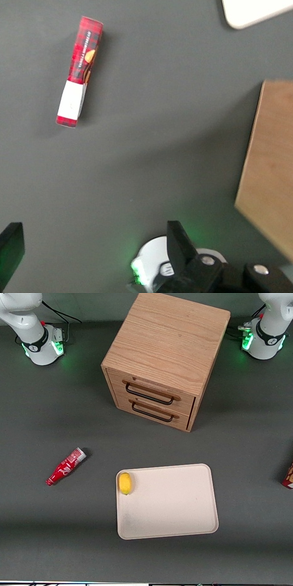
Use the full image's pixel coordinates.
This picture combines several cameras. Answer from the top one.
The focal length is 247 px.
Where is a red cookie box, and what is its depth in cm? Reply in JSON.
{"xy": [80, 71], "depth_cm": 47.1}
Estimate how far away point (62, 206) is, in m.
0.673
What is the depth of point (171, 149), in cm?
64.4
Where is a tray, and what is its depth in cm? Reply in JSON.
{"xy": [262, 5], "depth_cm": 54.6}
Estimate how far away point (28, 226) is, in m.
0.685
